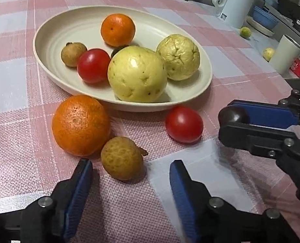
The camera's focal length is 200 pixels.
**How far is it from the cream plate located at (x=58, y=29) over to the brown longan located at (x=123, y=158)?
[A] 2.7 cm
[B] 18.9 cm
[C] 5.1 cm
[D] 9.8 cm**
B

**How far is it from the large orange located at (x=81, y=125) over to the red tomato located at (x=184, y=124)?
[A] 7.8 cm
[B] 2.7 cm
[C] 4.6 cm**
A

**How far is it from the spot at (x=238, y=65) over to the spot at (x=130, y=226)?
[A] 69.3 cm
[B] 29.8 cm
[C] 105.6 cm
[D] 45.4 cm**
B

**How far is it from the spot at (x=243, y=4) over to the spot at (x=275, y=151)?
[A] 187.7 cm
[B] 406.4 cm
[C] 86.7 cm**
C

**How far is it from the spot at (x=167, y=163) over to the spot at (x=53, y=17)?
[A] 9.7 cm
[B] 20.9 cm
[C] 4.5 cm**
B

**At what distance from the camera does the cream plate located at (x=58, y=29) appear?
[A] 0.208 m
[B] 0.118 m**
A

